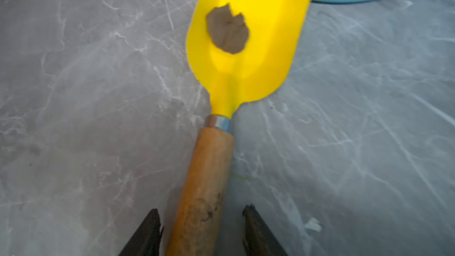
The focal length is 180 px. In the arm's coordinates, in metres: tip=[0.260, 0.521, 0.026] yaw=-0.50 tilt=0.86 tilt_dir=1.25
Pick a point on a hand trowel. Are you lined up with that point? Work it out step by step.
Hand trowel: at (246, 50)
Where the gripper would land, going straight down: (204, 218)
Gap right in the image ~ 0.029 m
Gap up in the image ~ 0.095 m
Image right, in the arm's axes = (cos(yaw), sin(yaw)) = (cos(-0.50), sin(-0.50)) = (0.878, -0.479)
Image up, in the arm's axes = (-sin(yaw), cos(yaw)) = (0.479, 0.878)
Move = gap right * image right + gap up * image up = 0.029 * (0.878, -0.479) + 0.095 * (0.479, 0.878) = (0.071, 0.070) m
New position = tip + move = (0.260, 0.521) + (0.071, 0.070) = (0.331, 0.591) m
Distance to move = sqrt(0.071**2 + 0.070**2) = 0.100 m
Lined up (within 0.02 m)? 0.100 >= 0.02, so no
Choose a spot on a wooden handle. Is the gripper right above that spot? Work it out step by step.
Wooden handle: at (207, 175)
Where the gripper would land, going straight down: (204, 218)
Gap right in the image ~ 0.003 m
Gap up in the image ~ 0.019 m
Image right, in the arm's axes = (cos(yaw), sin(yaw)) = (cos(-0.50), sin(-0.50)) = (0.878, -0.479)
Image up, in the arm's axes = (-sin(yaw), cos(yaw)) = (0.479, 0.878)
Move = gap right * image right + gap up * image up = 0.003 * (0.878, -0.479) + 0.019 * (0.479, 0.878) = (0.012, 0.015) m
New position = tip + move = (0.260, 0.521) + (0.012, 0.015) = (0.272, 0.536) m
Distance to move = sqrt(0.012**2 + 0.015**2) = 0.019 m
Lined up (within 0.02 m)? 0.019 < 0.02, so yes
